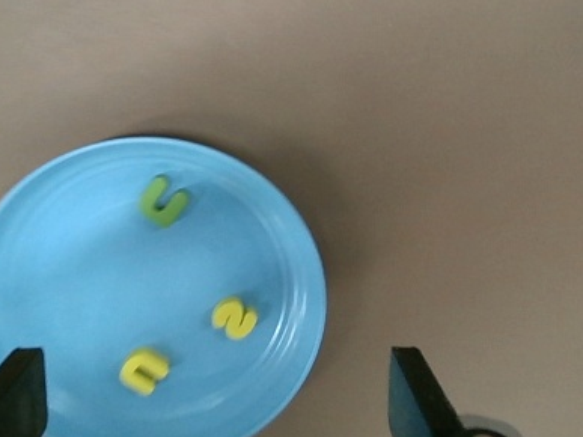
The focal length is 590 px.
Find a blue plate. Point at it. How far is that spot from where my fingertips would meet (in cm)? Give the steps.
Where the fingertips would meet: at (219, 360), depth ≈ 16.4 cm
Blue plate: at (73, 275), depth ≈ 33.0 cm
Ahead = object depth - fingertip depth = 33.0 - 16.4 = 16.6 cm
Right of the fingertips ≈ -9.3 cm
Down from the fingertips ≈ 1.5 cm
Total distance = √(ahead² + right² + down²) = √(16.6² + (-9.3)² + 1.5²) = 19.1 cm
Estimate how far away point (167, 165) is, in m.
0.32
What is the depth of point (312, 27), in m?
0.32
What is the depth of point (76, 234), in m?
0.33
